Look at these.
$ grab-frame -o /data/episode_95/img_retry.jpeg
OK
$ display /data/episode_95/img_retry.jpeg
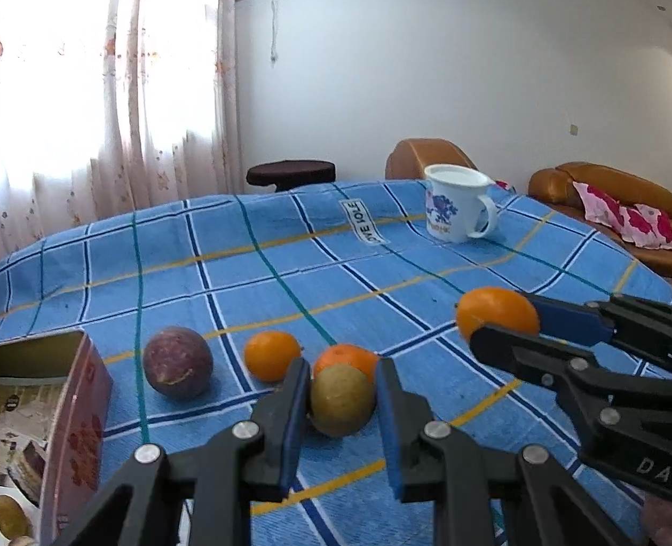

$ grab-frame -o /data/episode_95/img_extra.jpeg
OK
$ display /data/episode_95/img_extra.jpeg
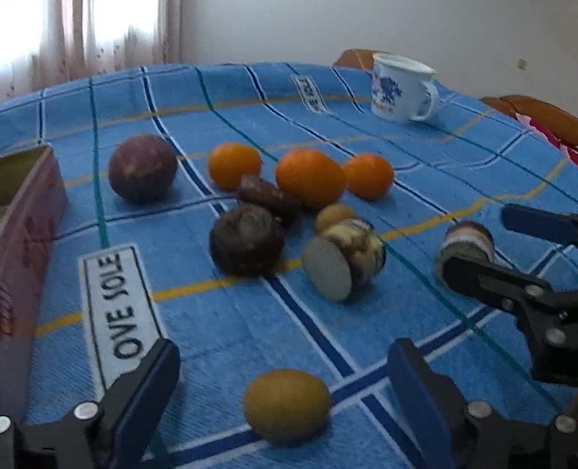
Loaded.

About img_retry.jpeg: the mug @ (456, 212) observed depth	42.7 centimeters
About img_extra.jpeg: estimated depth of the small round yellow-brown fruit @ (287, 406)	9.0 centimeters
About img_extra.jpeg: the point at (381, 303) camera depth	15.6 centimeters
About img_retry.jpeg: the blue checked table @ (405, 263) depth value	38.3 centimeters
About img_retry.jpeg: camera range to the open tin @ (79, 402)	14.3 centimeters
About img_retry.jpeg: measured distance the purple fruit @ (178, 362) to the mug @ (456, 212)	38.8 centimeters
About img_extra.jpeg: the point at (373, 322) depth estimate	14.5 centimeters
